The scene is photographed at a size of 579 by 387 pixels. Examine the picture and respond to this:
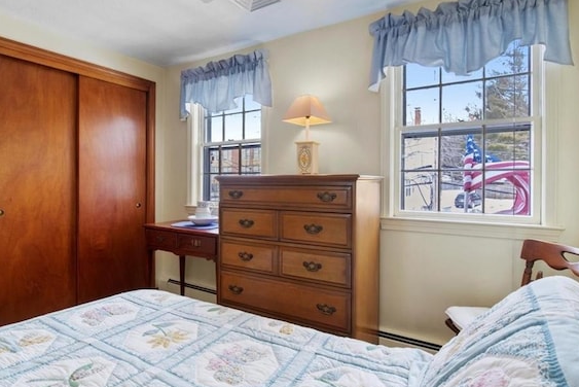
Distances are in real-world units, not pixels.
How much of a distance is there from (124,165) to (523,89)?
10.7 ft

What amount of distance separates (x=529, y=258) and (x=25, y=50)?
11.9ft

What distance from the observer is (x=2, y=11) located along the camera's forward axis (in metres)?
2.30

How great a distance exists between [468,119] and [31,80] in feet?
10.6

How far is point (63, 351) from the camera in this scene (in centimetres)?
106

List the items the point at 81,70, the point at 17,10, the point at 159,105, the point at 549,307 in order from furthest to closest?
the point at 159,105, the point at 81,70, the point at 17,10, the point at 549,307

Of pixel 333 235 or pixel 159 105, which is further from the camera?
pixel 159 105

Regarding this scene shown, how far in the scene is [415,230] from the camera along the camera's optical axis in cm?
227

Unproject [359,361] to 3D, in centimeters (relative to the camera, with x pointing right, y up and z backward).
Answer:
(21, -51, -104)

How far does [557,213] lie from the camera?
6.27 feet

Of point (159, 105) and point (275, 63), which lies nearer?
point (275, 63)

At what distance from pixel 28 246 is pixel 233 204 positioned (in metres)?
1.72

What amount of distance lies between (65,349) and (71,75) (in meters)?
2.57

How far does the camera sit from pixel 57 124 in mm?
2704

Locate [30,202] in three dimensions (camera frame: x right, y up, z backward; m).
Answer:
(-2.05, -0.07, -2.56)

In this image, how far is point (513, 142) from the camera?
206cm

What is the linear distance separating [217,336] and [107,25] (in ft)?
8.39

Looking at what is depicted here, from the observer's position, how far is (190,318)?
1352 mm

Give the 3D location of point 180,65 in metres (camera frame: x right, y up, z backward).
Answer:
(-1.14, 1.34, -3.40)

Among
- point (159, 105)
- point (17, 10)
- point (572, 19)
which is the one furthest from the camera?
point (159, 105)

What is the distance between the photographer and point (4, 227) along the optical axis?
2426mm

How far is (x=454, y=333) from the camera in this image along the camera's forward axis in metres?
2.15

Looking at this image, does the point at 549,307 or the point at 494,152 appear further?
the point at 494,152
